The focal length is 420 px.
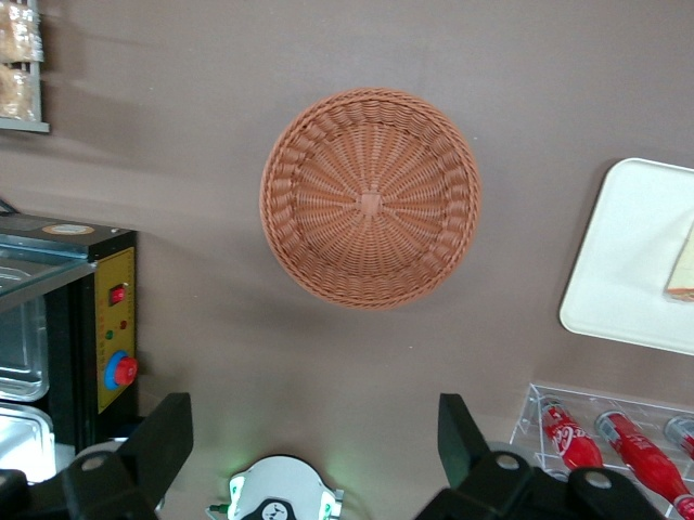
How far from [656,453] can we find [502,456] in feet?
2.167

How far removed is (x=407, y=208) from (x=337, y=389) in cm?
31.7

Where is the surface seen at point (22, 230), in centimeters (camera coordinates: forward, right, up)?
(55.7, -43.7, 4.7)

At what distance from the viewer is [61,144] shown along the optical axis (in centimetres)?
61.1

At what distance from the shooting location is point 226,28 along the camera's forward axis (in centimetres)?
56.3

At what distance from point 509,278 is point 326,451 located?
1.384 ft

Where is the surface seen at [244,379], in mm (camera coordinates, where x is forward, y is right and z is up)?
(697, -175, -189)

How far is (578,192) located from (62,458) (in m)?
0.835

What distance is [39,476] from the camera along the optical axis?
0.626m

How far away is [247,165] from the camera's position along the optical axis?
60.7 centimetres

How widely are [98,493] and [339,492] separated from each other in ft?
2.423

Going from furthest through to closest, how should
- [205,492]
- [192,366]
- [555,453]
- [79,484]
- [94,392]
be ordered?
[205,492], [192,366], [555,453], [94,392], [79,484]

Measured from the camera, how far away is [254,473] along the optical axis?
0.705 meters

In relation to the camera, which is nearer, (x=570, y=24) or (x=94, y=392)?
(x=570, y=24)

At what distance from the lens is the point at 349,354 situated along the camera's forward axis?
2.220ft

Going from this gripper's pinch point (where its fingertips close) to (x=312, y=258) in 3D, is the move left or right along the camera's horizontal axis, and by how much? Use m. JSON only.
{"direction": "left", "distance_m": 0.042}

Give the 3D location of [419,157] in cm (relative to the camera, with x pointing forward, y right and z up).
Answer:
(58.4, 9.6, 15.0)

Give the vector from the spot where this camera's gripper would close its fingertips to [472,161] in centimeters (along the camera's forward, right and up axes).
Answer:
(37.6, 16.9, 18.6)

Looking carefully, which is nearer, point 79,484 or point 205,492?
point 79,484

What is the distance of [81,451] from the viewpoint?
596mm

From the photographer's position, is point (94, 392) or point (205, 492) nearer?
point (94, 392)

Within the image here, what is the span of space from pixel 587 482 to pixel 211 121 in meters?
0.613

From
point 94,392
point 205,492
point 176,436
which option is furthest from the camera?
point 205,492

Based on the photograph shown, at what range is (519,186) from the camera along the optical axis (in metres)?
0.599

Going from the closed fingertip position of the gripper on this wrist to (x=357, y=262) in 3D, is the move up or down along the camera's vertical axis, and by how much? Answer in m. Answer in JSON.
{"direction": "up", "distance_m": 0.057}

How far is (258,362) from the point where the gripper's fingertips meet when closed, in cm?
55.2

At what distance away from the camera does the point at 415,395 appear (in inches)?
27.22
